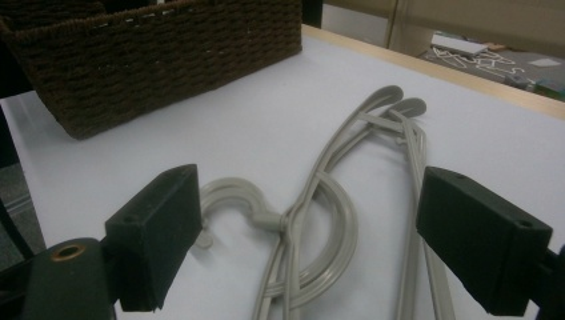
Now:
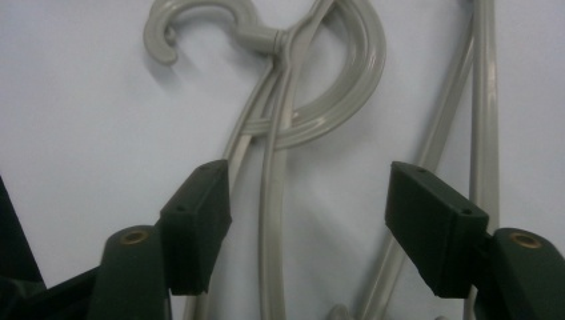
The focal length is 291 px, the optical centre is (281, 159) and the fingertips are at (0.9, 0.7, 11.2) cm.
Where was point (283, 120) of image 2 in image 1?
[293, 282]
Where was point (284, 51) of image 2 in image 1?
[287, 228]
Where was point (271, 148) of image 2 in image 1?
[287, 308]
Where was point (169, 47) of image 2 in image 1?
[206, 233]
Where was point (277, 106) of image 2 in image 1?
[288, 270]
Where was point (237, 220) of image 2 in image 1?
out of view
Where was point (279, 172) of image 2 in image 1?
out of view
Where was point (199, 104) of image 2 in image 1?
[230, 275]
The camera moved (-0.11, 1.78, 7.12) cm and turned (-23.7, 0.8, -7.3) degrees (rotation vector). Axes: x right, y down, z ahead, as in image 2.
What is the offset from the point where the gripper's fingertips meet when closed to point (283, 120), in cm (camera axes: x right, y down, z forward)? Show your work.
Same point in image 1: (293, 282)
Lens distortion: small
Without the rotation = (293, 282) rotated by (23.7, -0.8, 7.3) degrees = (281, 156)
Disparity in y = 156 - 120 = 36 px
Pixels from centre = 156 - 159 = -3 px
Depth = (focal length * move down - pixels from centre * move ahead) / disparity = (291 * 1.78 - (-3) * 7.12) / 36 = (517.98 - (-21.36)) / 36 = 539.34 / 36 = 15.0 cm
Right of the camera = (x - centre x) * depth / focal length = (283 - 281) * 15.0 / 291 = 0.1 cm
Down from the camera = (y - centre y) * depth / focal length = (120 - 159) * 15.0 / 291 = -2.0 cm
Offset = (right, down, depth) - fingertips = (0.1, -2.0, 15.0) - (0.9, 0.7, 11.2) = (-0.8, -2.7, 3.8) cm
Would the fingertips close on that exact spot? no
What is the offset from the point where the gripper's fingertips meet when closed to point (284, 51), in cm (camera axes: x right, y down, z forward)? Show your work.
Same point in image 1: (287, 228)
Lens distortion: small
Without the rotation = (287, 228) rotated by (23.7, -0.8, 7.3) degrees = (282, 106)
Disparity in y = 106 - 51 = 55 px
Pixels from centre = 106 - 159 = -53 px
Depth = (focal length * move down - pixels from centre * move ahead) / disparity = (291 * 1.78 - (-53) * 7.12) / 55 = (517.98 - (-377.36)) / 55 = 895.34 / 55 = 16.3 cm
Right of the camera = (x - centre x) * depth / focal length = (284 - 281) * 16.3 / 291 = 0.2 cm
Down from the camera = (y - centre y) * depth / focal length = (51 - 159) * 16.3 / 291 = -6.0 cm
Offset = (right, down, depth) - fingertips = (0.2, -6.0, 16.3) - (0.9, 0.7, 11.2) = (-0.7, -6.7, 5.1) cm
Would the fingertips close on that exact spot? no
